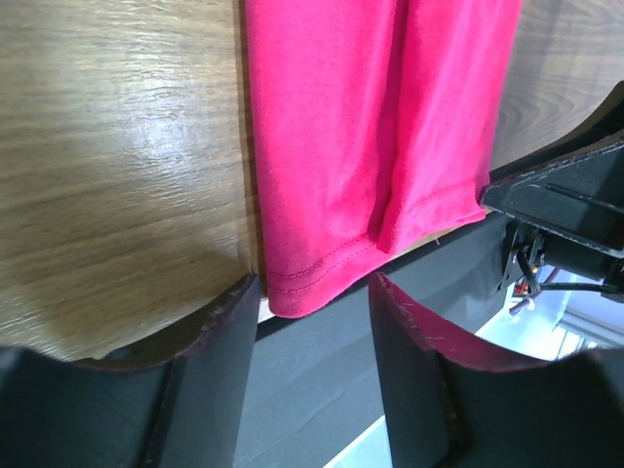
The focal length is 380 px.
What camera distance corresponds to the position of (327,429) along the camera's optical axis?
0.735 feet

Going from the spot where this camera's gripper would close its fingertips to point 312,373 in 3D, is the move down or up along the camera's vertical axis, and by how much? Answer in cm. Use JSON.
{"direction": "down", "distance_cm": 5.8}

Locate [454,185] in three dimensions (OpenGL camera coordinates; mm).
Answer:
(79, 25, -214)

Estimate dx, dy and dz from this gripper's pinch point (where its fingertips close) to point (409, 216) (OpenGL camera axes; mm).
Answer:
(47, 24, -31)

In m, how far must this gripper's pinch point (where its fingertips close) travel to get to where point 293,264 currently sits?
0.008

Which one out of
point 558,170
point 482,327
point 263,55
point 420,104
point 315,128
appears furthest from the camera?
point 482,327

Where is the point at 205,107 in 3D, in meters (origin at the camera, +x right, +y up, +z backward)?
(-0.034, 0.038, -0.117)

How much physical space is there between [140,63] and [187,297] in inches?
2.99

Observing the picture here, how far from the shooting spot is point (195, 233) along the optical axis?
0.422ft

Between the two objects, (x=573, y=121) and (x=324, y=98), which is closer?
(x=324, y=98)

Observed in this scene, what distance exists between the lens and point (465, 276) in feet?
0.982

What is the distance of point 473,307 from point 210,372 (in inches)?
11.76

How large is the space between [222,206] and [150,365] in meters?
0.078

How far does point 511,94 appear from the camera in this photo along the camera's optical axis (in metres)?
0.262

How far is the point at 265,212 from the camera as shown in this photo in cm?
14.1

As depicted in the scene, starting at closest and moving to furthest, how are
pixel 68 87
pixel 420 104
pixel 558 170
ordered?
1. pixel 68 87
2. pixel 420 104
3. pixel 558 170

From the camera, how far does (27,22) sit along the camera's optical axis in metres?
0.084

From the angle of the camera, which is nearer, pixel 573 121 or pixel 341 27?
pixel 341 27

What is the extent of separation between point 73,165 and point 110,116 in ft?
0.052

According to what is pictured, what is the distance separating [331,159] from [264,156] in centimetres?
3.0

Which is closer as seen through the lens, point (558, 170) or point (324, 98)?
point (324, 98)

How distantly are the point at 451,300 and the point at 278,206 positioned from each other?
0.673 feet

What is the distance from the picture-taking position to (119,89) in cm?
10.0

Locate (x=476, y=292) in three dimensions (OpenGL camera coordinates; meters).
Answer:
(0.140, -0.053, -0.325)

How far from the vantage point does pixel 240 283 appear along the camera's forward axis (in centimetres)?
13.0

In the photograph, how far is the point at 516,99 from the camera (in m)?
0.270

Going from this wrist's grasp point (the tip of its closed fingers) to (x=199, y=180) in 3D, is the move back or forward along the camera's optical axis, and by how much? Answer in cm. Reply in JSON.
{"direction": "back", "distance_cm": 2.6}
